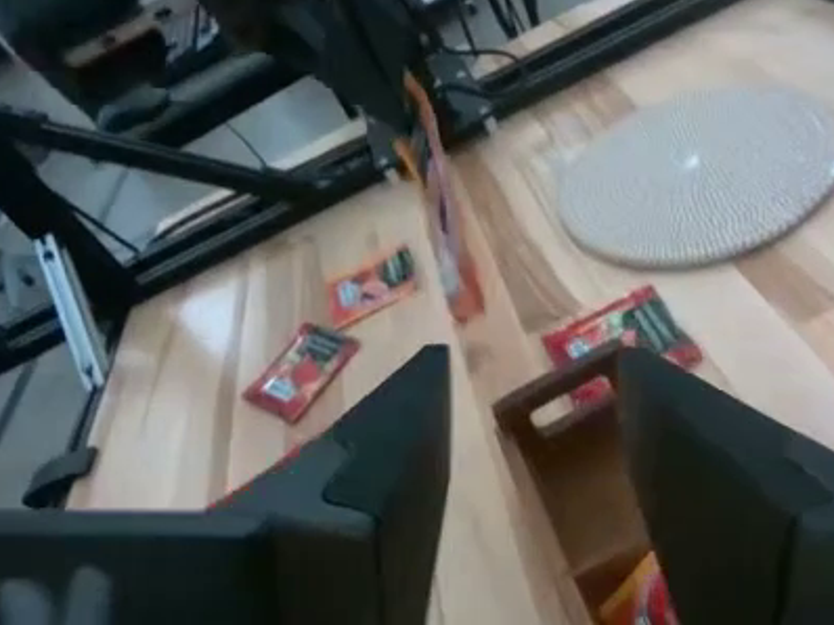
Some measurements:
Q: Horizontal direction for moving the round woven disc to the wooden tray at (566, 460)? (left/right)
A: left
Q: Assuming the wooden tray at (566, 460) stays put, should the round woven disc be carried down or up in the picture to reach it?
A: down
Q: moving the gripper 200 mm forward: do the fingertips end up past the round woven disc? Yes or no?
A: no
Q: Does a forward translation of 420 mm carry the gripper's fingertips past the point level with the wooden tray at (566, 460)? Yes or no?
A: yes
